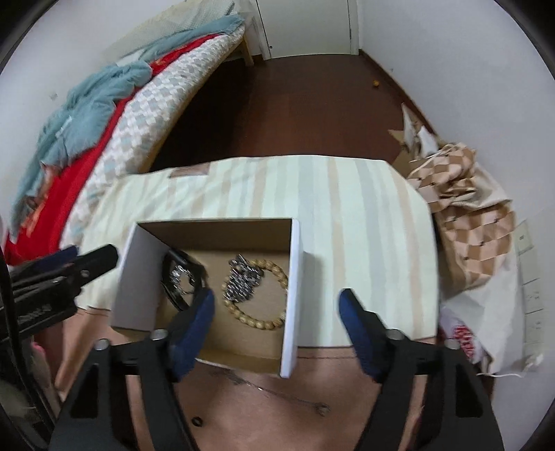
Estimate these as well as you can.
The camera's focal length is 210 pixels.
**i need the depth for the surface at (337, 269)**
213mm

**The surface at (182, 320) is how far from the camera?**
81mm

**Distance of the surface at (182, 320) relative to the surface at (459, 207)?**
686mm

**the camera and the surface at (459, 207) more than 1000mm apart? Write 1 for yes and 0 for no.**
0

